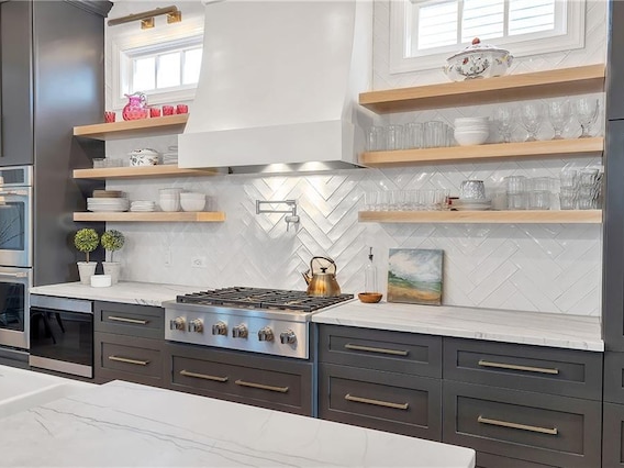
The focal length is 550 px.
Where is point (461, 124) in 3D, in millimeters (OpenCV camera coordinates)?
(758, -553, 2789)

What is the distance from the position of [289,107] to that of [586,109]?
146 cm

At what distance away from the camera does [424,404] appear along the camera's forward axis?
8.03 feet

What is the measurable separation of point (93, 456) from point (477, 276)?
2.39 meters

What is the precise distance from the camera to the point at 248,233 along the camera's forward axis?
3.69 metres

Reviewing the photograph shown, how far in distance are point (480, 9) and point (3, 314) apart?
3.66 meters

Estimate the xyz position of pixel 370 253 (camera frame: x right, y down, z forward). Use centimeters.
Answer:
(35, 11, 327)

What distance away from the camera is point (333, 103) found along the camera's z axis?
286 centimetres

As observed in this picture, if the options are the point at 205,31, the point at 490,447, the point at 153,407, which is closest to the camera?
the point at 153,407

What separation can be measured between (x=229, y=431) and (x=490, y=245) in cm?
218

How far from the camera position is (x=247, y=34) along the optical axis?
322 cm

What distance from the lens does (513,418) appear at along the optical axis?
2.28 meters

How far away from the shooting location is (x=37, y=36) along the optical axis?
3691 millimetres

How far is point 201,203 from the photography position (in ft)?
12.1

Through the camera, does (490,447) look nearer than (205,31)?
Yes

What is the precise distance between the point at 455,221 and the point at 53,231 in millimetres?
2713

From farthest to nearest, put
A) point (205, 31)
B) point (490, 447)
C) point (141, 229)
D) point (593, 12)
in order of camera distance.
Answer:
point (141, 229) > point (205, 31) > point (593, 12) > point (490, 447)

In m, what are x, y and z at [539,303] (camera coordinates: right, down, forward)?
(1.18, 0.36, 2.85)

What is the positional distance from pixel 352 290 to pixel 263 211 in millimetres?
785

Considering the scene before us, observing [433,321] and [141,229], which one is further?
[141,229]

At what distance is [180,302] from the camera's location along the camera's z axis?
3069 mm

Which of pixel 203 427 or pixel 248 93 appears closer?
pixel 203 427

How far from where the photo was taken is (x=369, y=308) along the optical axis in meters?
2.92
